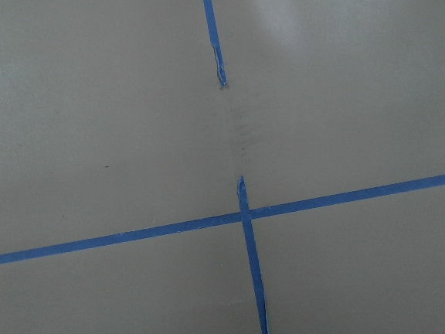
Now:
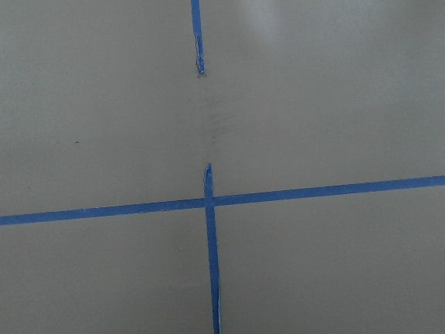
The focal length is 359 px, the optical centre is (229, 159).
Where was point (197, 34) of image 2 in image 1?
[215, 45]
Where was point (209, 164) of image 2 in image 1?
[241, 177]
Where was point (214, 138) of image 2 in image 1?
[243, 150]
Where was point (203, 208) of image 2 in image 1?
[240, 222]
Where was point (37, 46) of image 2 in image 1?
[56, 73]
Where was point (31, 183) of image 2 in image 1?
[65, 212]
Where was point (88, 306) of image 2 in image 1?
[135, 331]
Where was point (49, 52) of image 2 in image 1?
[69, 78]
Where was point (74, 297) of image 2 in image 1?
[120, 322]
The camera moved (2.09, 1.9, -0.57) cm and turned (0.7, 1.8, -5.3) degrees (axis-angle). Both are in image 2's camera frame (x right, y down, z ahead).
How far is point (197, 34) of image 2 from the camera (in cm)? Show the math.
Same point in image 1: (215, 45)
Lens distortion: small
Corrected for the turn = (215, 45) rotated by (-0.7, -1.8, 5.3) degrees = (214, 48)
Parallax in x = 214 − 197 = 17 px
Pixels from centre = 214 − 229 = -15 px
Depth = (focal length × move right − pixels from centre × move ahead) / parallax = (359 × 2.09 − (-15) × (-0.57)) / 17 = (750.31 − 8.55) / 17 = 741.76 / 17 = 43.6 cm
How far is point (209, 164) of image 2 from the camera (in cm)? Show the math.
Same point in image 1: (241, 177)
Lens distortion: small
Corrected for the turn = (241, 177) rotated by (-0.7, -1.8, 5.3) degrees = (228, 182)
Parallax in x = 228 − 209 = 19 px
Pixels from centre = 228 − 229 = -1 px
Depth = (focal length × move right − pixels from centre × move ahead) / parallax = (359 × 2.09 − (-1) × (-0.57)) / 19 = (750.31 − 0.57) / 19 = 749.74 / 19 = 39.5 cm
